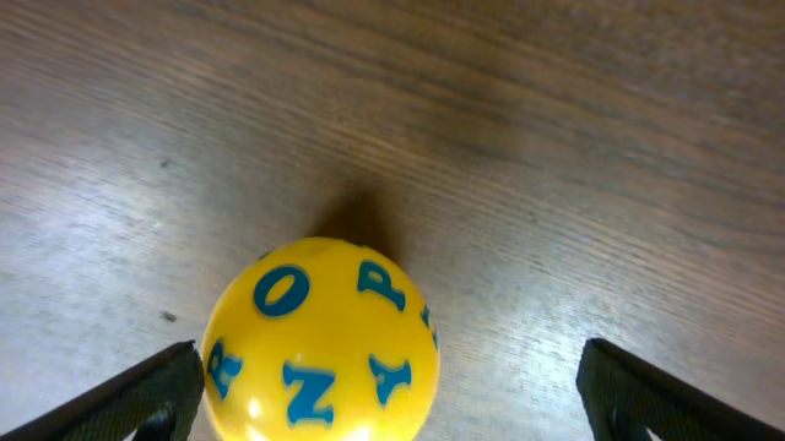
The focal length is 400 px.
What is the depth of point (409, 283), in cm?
11.0
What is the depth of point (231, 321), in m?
0.09
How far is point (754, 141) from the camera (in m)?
0.12
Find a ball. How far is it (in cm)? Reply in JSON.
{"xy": [320, 343], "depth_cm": 8.6}
